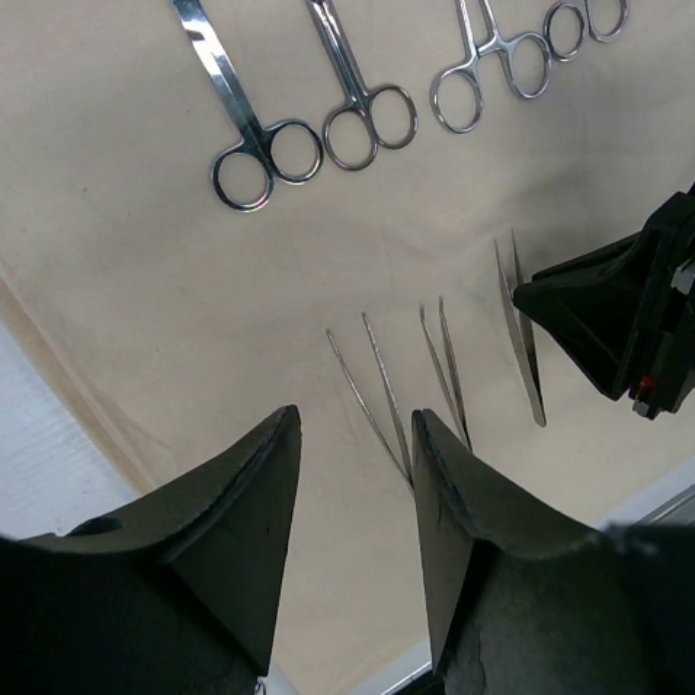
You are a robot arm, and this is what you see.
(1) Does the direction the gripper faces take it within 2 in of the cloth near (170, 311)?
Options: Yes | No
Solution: No
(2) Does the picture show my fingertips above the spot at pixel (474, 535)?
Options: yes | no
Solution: yes
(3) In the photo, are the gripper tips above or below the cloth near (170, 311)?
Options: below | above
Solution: below
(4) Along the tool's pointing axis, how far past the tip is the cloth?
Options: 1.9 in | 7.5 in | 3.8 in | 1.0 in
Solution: 3.8 in
